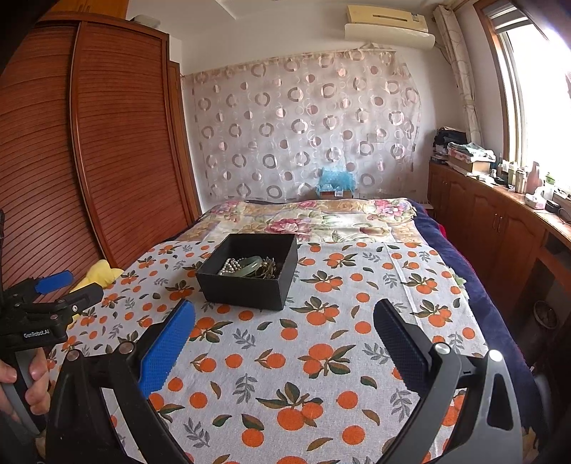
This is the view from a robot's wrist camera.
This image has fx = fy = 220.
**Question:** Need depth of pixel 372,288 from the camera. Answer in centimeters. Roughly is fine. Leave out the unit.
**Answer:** 31

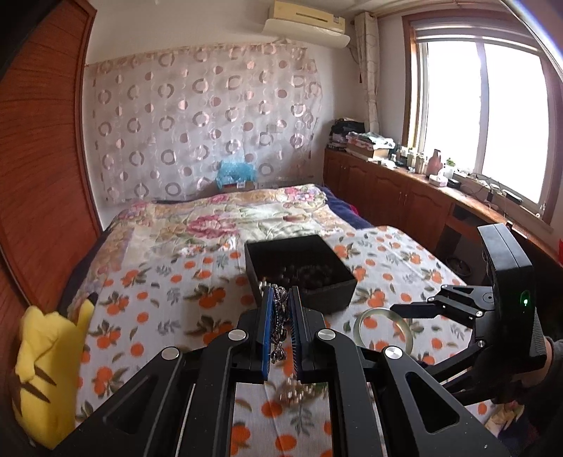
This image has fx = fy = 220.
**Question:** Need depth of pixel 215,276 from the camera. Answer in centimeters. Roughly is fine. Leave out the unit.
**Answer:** 35

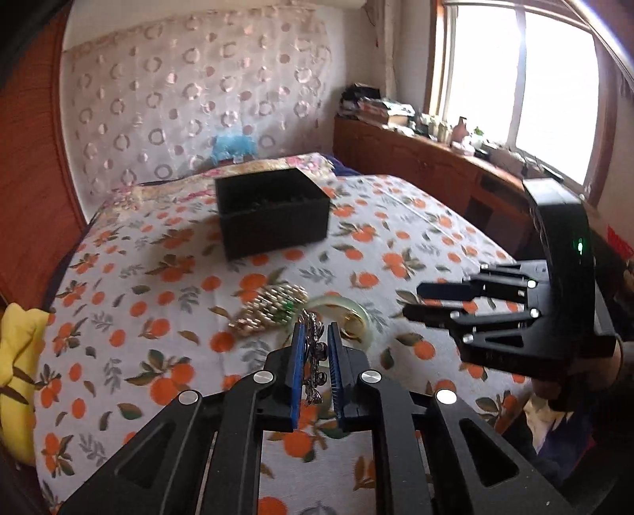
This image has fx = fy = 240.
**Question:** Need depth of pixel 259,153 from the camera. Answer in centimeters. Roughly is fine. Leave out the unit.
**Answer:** 195

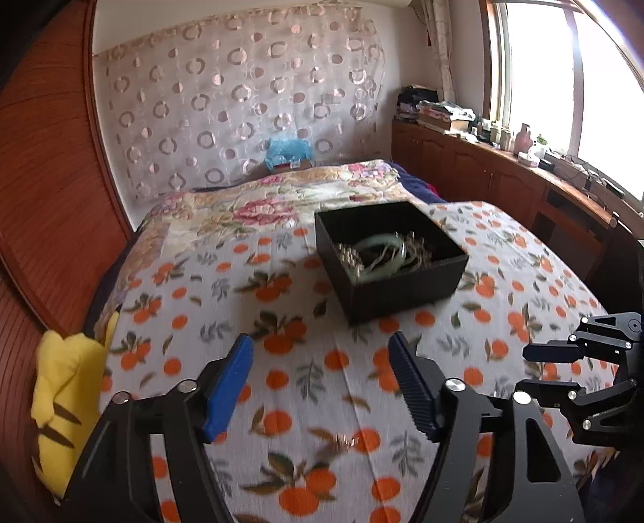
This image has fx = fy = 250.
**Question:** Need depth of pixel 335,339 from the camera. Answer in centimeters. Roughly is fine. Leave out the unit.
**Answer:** 22

